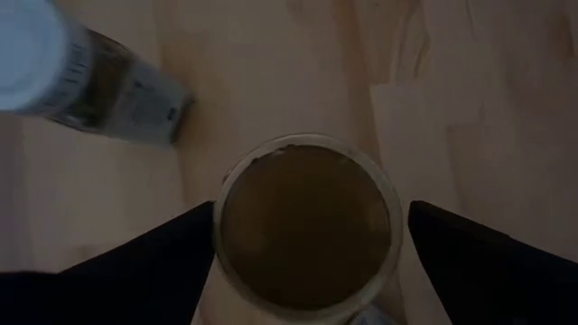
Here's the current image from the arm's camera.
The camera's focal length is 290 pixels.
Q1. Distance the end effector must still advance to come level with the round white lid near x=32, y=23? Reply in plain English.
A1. The approach-axis offset between the TCP and the round white lid near x=32, y=23 is 1.1 centimetres.

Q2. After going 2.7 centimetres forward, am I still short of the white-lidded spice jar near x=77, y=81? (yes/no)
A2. No

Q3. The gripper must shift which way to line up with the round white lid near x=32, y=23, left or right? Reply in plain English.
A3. To grasp the round white lid near x=32, y=23, the jaws have to slide left.

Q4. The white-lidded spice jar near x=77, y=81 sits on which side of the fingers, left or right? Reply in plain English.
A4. The side of the gripper that the white-lidded spice jar near x=77, y=81 is on is the left.

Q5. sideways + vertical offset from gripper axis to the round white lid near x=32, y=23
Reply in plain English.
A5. The alignment correction needed for the round white lid near x=32, y=23 in the tool frame is 9.7 centimetres left and 6.7 centimetres up.

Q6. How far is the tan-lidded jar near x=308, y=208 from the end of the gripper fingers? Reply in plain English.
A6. Distance from the claw tips to the tan-lidded jar near x=308, y=208 is estimated at 2.1 centimetres.

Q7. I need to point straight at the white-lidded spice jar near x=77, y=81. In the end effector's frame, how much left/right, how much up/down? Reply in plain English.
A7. The sideways and vertical offset from the gripper's axis to the white-lidded spice jar near x=77, y=81 is 8.7 centimetres left and 4.8 centimetres up.

